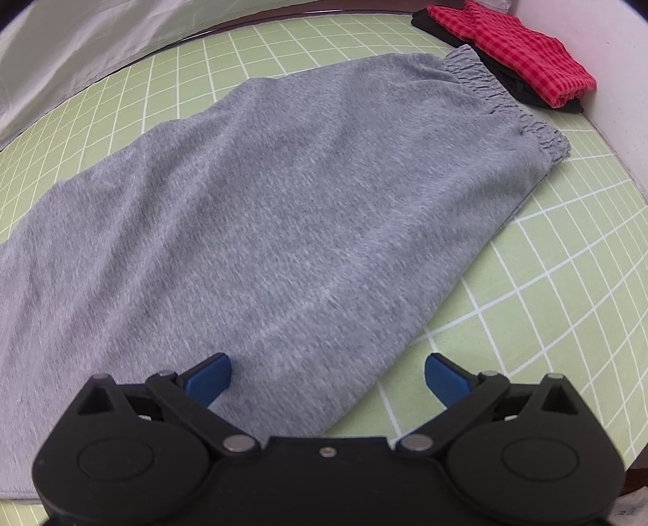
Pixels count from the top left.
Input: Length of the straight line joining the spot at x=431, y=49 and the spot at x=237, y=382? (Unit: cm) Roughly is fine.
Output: Best guess: 47 cm.
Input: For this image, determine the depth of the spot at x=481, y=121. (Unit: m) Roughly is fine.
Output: Maybe 0.21 m.
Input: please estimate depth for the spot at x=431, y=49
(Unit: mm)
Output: Looks like 343 mm.
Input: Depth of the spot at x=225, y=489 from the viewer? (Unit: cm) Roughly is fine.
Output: Depth: 4 cm.
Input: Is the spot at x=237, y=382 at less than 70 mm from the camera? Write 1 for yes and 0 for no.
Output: 0
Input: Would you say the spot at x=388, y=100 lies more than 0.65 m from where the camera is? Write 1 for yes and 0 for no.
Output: 0
